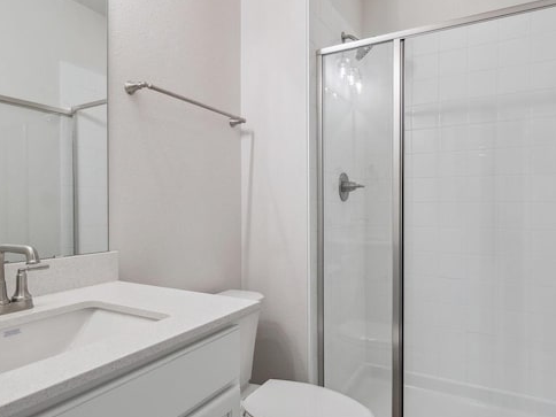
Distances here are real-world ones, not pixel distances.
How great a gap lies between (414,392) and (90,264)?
1.90m

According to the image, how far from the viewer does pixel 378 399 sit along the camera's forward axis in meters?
1.92

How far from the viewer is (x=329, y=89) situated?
6.39ft

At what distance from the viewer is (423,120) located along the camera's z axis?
2423mm

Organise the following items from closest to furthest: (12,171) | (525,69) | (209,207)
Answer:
(12,171), (209,207), (525,69)

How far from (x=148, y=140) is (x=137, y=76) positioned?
225mm

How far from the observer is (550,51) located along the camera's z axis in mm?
2154

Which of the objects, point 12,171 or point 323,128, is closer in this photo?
point 12,171

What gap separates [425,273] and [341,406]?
4.12 ft

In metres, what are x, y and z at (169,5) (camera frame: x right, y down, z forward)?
(-0.42, -0.79, 1.57)

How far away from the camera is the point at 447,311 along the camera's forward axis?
238 centimetres

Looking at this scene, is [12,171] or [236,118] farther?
[236,118]

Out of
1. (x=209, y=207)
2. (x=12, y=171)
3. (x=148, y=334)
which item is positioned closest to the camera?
(x=148, y=334)

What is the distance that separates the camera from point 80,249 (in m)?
1.19

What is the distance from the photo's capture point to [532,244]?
7.24 feet

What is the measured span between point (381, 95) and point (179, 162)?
3.29 feet

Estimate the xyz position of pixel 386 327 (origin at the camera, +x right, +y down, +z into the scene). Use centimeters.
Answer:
(51, 57, 198)

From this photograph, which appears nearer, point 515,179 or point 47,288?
point 47,288

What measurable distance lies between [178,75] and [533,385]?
90.1 inches

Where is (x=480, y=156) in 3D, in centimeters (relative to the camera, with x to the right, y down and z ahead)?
(110, -28, 230)

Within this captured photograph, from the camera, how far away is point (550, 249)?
7.10 feet

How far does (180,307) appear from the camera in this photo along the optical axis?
951 millimetres

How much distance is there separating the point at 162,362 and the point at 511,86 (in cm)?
227
